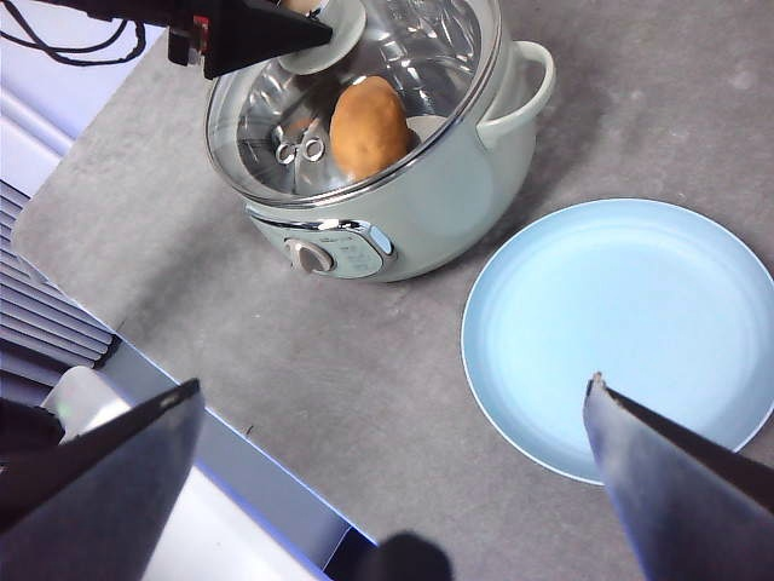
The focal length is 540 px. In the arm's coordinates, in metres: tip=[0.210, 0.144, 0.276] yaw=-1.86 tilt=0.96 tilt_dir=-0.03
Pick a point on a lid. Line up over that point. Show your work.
Lid: pixel (431, 47)
Spot straight below the gripper: (537, 533)
Gap right in the image ≈ -0.027 m
Gap up in the image ≈ 0.354 m
Image right, in the arm's axes = (cos(yaw), sin(yaw)) = (cos(-1.86), sin(-1.86)) = (-0.285, -0.958)
Image up, in the arm's axes = (-sin(yaw), cos(yaw)) = (0.958, -0.285)
Move = gap right × image right + gap up × image up = -0.027 × (-0.285, -0.958) + 0.354 × (0.958, -0.285) = (0.347, -0.075) m
Target = tip + move = (0.210, 0.144) + (0.347, -0.075) = (0.557, 0.069) m
Distance to move = √(0.347² + (-0.075)²) = 0.355 m
Already lined up (within 0.02 m)? 0.355 ≥ 0.02, so no
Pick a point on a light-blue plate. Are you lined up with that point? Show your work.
Light-blue plate: pixel (637, 291)
Spot straight below the gripper: (537, 533)
Gap right in the image ≈ 0.091 m
Gap up in the image ≈ 0.152 m
Image right, in the arm's axes = (cos(yaw), sin(yaw)) = (cos(-1.86), sin(-1.86)) = (-0.285, -0.958)
Image up, in the arm's axes = (-sin(yaw), cos(yaw)) = (0.958, -0.285)
Move = gap right × image right + gap up × image up = 0.091 × (-0.285, -0.958) + 0.152 × (0.958, -0.285) = (0.120, -0.130) m
Target = tip + move = (0.210, 0.144) + (0.120, -0.130) = (0.330, 0.014) m
Distance to move = √(0.120² + (-0.130)²) = 0.177 m
Lined up (within 0.02 m)? 0.177 ≥ 0.02, so no
